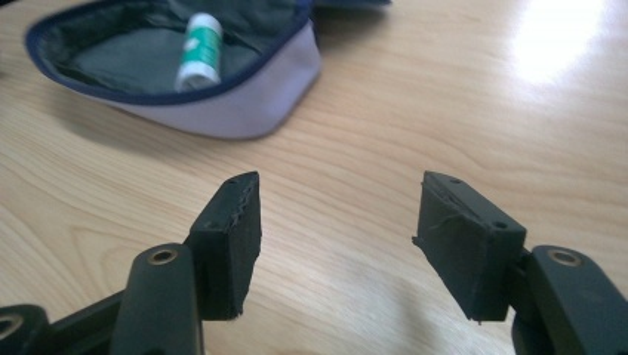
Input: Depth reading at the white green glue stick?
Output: 8.0 inches.
